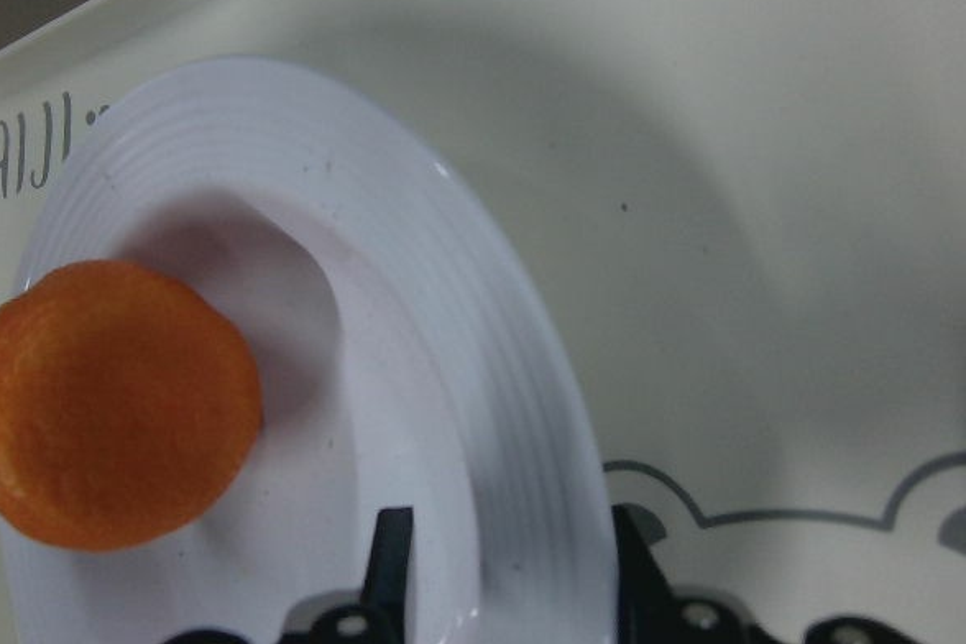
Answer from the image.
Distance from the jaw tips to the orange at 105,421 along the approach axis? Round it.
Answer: 1 centimeter.
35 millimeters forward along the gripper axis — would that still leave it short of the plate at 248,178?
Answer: no
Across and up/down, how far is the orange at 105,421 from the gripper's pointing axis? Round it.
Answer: Move 9 centimeters to the left and 3 centimeters up.
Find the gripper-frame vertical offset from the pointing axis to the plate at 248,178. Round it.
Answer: The up/down move of the end effector in its own frame that lines it up with the plate at 248,178 is 8 centimeters up.
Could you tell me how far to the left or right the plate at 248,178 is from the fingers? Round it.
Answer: 6 centimeters to the left, approximately.
